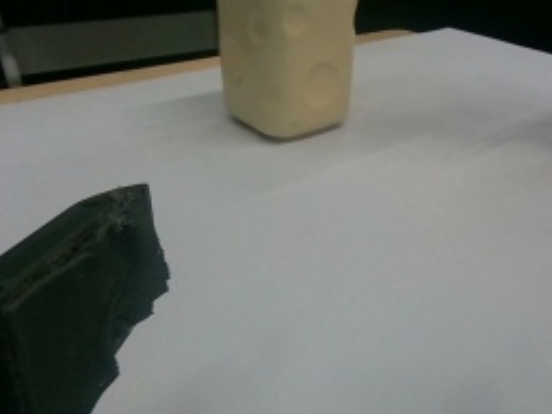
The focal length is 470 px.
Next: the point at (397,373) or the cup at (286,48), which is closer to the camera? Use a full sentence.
For the point at (397,373) versus the cup at (286,48), closer to the camera is the point at (397,373).
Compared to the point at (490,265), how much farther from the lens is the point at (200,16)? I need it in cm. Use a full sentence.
The range offset of the point at (200,16) beyond the point at (490,265) is 160.9 cm.
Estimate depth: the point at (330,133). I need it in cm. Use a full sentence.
The point at (330,133) appears at a camera distance of 37.2 cm.
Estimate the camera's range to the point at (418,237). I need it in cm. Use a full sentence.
The point at (418,237) is at a depth of 25.7 cm.
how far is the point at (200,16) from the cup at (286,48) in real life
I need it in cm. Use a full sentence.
The direct distance between the cup at (286,48) and the point at (200,16) works out to 168.5 cm.
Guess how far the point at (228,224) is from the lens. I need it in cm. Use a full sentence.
The image puts the point at (228,224) at a depth of 27.0 cm.
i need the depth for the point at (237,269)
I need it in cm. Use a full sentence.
By my estimate, the point at (237,269) is 23.7 cm from the camera.
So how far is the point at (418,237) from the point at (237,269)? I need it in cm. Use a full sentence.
The distance from the point at (418,237) to the point at (237,269) is 10.1 cm.
